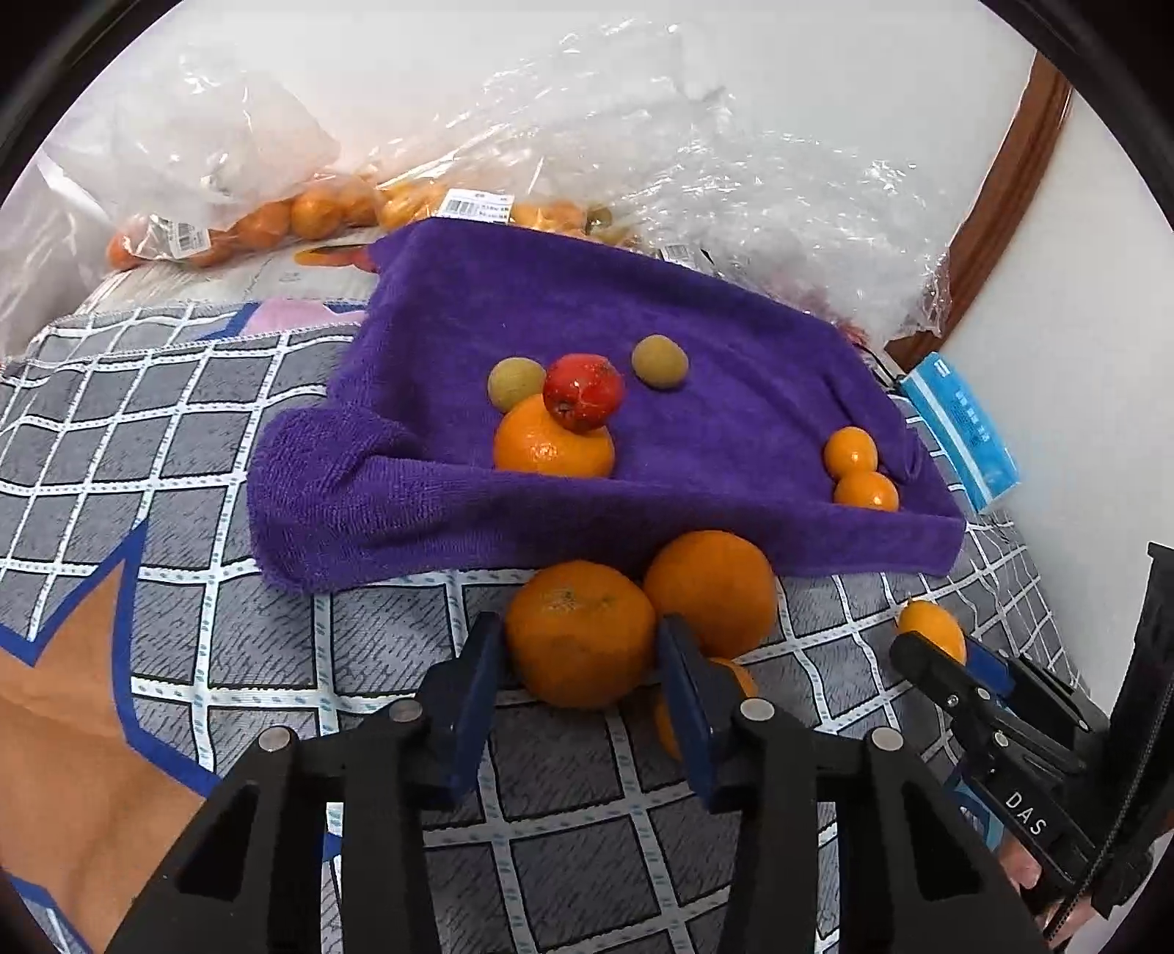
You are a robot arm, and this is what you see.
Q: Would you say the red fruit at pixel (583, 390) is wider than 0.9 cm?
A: Yes
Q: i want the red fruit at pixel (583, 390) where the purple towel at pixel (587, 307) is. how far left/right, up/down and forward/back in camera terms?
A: 0.4 cm to the right, 8.9 cm up, 13.0 cm forward
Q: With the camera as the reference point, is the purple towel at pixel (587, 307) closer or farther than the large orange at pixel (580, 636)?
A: Farther
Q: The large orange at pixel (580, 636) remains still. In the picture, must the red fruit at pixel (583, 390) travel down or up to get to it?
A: Down
